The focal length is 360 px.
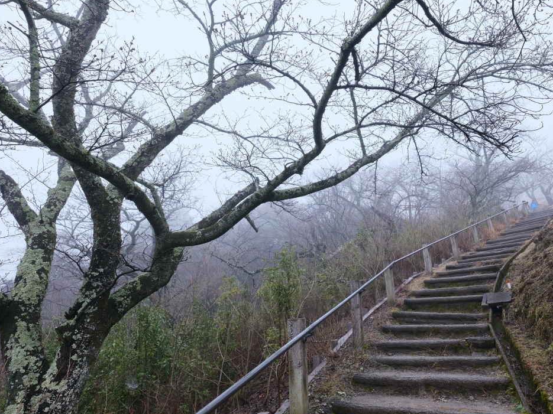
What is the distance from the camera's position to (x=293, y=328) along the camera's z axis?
391cm

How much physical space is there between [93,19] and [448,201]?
16.9 m

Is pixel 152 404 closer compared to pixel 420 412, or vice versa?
pixel 420 412

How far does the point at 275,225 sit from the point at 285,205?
890 inches

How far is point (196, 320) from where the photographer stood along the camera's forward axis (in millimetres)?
6958

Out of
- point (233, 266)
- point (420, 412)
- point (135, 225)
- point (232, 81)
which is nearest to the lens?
point (420, 412)

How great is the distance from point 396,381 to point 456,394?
2.31ft

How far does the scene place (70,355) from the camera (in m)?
4.70

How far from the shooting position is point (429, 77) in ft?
15.9

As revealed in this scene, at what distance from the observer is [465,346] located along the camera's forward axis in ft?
16.8

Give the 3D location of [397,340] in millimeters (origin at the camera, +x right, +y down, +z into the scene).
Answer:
(1956, 2149, 5737)

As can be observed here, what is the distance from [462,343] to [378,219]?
31.5 ft

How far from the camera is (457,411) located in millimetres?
3568

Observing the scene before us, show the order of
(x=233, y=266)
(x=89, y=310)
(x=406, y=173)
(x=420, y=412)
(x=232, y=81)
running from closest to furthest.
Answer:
(x=420, y=412)
(x=89, y=310)
(x=232, y=81)
(x=233, y=266)
(x=406, y=173)

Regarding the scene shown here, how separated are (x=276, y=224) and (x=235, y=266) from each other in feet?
71.0

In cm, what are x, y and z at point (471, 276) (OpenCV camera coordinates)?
(430, 153, 763)

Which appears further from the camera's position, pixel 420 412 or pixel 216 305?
pixel 216 305

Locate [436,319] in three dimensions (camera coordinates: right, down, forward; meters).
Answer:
(2.94, 2.05, 6.42)

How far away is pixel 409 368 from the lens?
16.4 ft

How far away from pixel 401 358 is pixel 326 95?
3.81 metres

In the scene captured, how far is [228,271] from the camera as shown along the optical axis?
69.5 ft

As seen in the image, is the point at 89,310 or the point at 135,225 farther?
the point at 135,225

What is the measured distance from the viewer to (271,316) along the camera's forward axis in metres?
6.39
